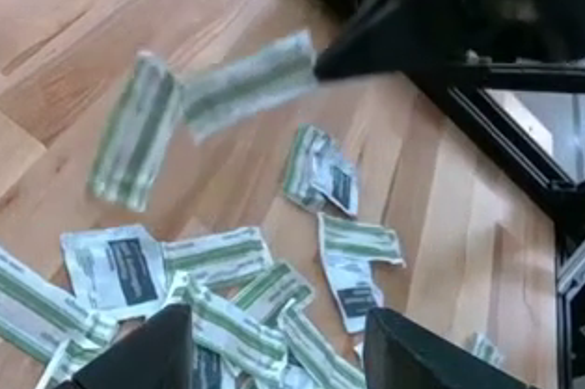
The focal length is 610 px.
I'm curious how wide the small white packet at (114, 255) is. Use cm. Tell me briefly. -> Maybe 5.3 centimeters.
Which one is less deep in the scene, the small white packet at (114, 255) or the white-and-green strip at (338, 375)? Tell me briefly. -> The small white packet is closer to the camera.
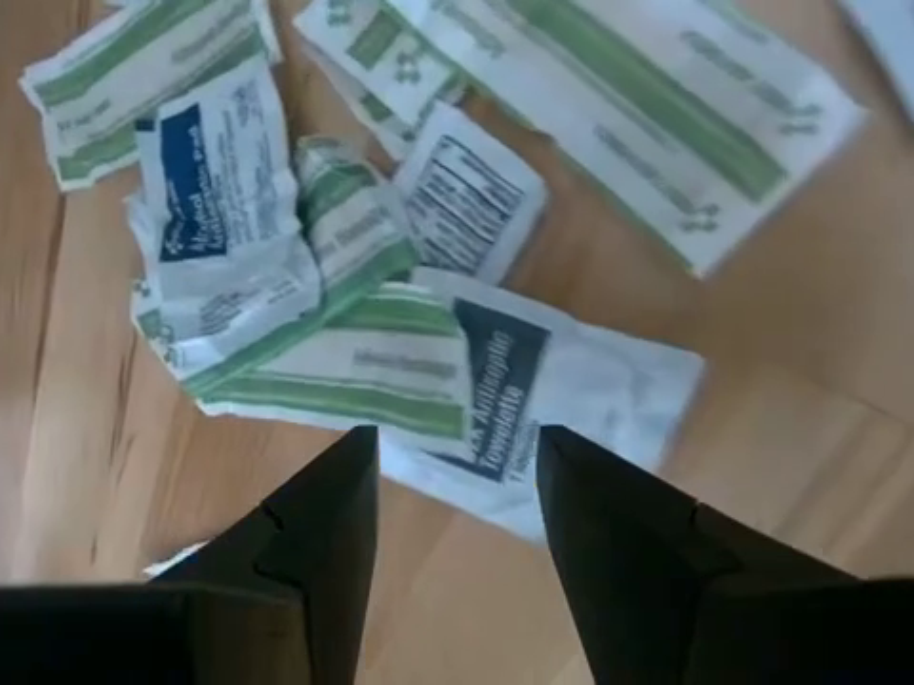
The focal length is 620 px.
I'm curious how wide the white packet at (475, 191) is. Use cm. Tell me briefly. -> Maybe 3.0 centimeters.
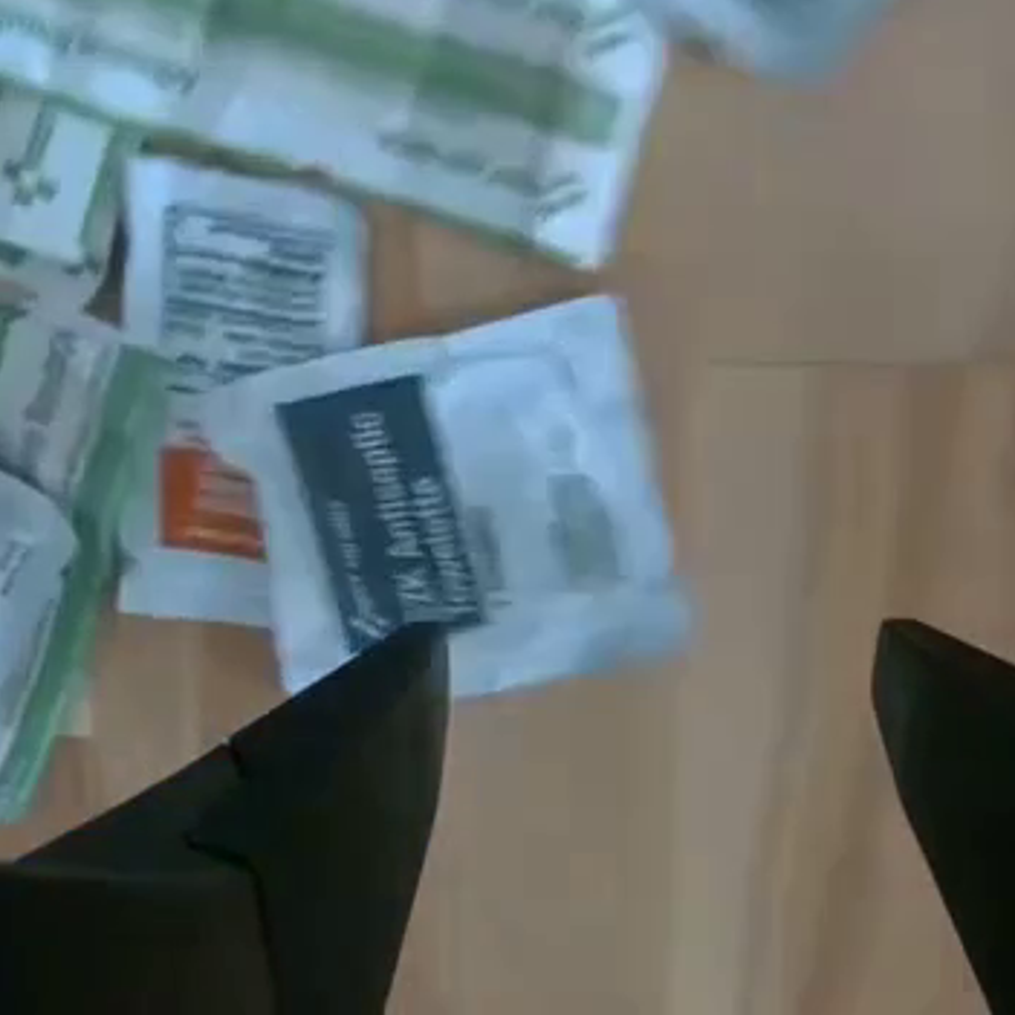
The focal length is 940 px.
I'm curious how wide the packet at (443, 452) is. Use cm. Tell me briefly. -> Maybe 5.4 centimeters.
